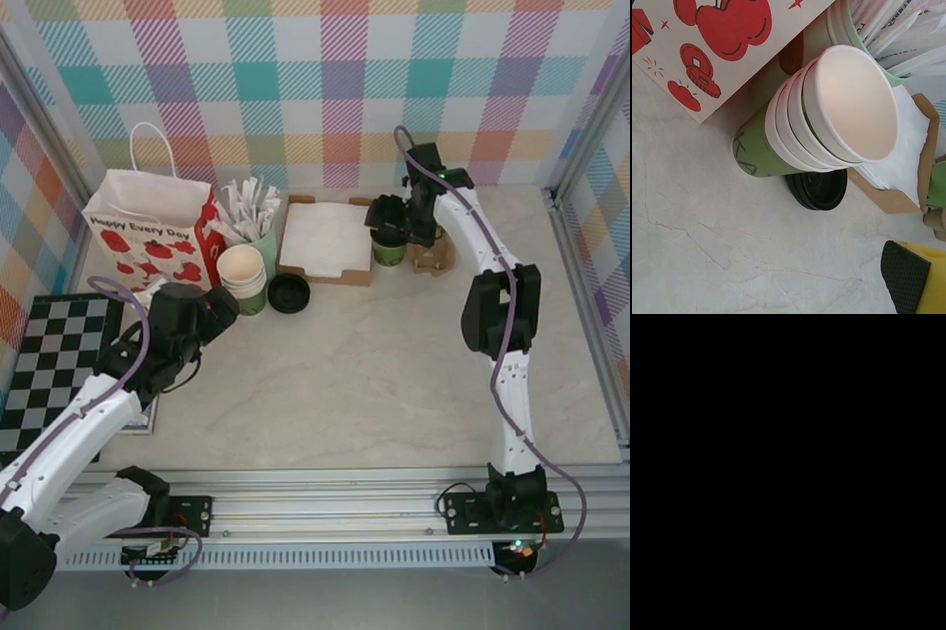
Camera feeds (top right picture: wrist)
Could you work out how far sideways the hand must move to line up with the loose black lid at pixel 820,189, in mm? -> Right: 85 millimeters
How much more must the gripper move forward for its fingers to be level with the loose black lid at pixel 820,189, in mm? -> 211 millimeters
